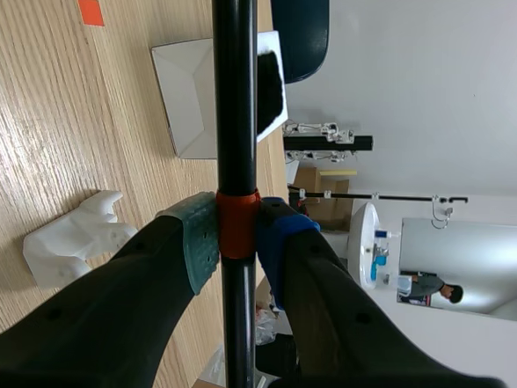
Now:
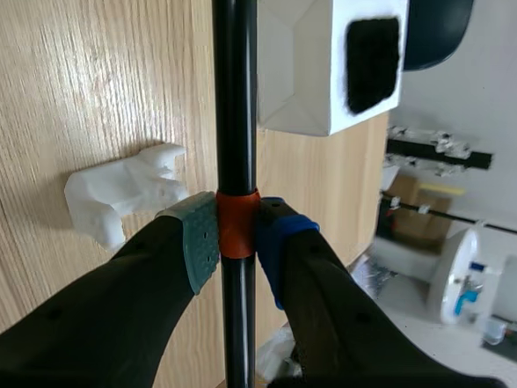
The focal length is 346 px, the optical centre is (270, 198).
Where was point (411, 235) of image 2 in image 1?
[322, 219]
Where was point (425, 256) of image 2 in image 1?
[338, 235]
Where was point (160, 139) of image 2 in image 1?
[96, 188]
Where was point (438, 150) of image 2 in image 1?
[329, 139]
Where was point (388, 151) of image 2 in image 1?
[287, 149]
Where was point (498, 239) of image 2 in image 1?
[392, 207]
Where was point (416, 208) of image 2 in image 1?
[321, 194]
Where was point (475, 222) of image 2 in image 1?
[371, 196]
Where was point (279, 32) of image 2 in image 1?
[180, 78]
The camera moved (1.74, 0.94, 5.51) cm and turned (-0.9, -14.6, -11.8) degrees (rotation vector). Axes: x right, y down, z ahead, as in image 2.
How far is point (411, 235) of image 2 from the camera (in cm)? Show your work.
Match in image 1: (322, 219)
Lens distortion: small
Corrected for the turn = (322, 219) rotated by (0.9, 14.6, 11.8) degrees = (412, 235)
Disparity in x = 412 − 411 = 1 px, too small to triangulate
Depth ≈ 230.0 cm
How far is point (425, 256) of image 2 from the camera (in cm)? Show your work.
Match in image 1: (338, 235)
Lens distortion: small
Corrected for the turn = (338, 235) rotated by (0.9, 14.6, 11.8) degrees = (426, 256)
Disparity in x = 426 − 425 = 1 px, too small to triangulate
Depth ≈ 216.2 cm
